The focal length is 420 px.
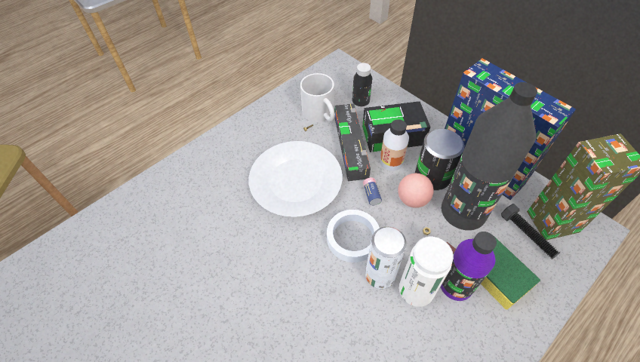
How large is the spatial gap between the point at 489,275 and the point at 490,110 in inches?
10.89

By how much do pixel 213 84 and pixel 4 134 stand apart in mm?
975

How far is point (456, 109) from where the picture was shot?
79.3 centimetres

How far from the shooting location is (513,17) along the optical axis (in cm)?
107.3

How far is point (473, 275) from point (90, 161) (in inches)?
68.28

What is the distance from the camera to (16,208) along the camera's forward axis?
1681mm

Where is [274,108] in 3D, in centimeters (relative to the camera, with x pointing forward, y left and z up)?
(98.5, 10.8, 17.2)

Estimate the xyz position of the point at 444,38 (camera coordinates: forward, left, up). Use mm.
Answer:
(1269, -381, 436)

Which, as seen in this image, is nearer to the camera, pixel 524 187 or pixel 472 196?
pixel 472 196

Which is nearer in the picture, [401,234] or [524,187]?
[401,234]

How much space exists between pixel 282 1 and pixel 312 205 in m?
2.066

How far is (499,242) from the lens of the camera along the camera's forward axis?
2.394ft

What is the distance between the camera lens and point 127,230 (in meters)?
0.799

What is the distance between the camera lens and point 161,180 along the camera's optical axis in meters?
0.866

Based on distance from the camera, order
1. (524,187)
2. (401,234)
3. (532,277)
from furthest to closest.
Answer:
(524,187)
(532,277)
(401,234)

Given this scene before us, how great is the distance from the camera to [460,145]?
76.7cm

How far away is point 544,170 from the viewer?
1281 millimetres
